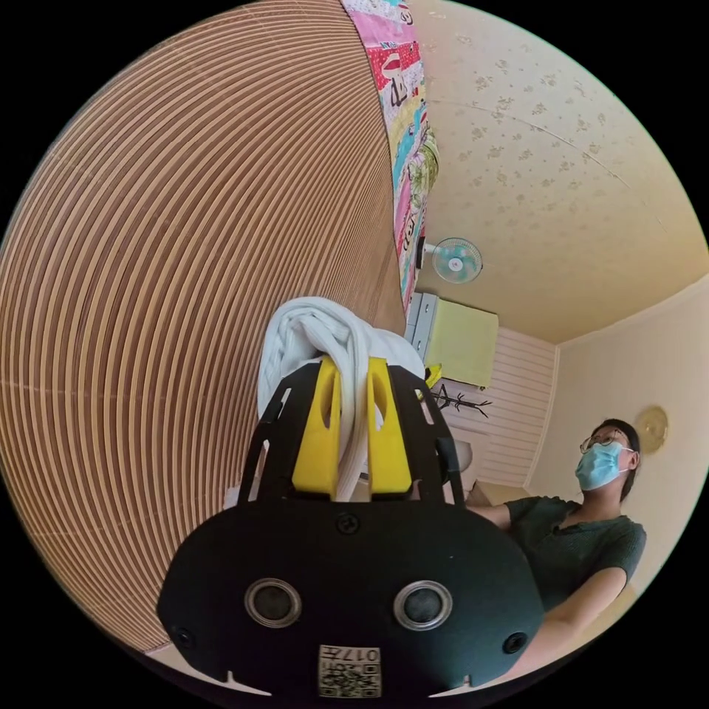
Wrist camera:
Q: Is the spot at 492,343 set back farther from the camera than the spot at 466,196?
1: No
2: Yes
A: 2
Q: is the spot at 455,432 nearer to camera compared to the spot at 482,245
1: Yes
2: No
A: 2
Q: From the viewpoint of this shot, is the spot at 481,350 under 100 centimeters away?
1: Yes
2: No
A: 2
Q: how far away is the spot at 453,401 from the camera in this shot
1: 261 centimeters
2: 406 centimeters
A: 1
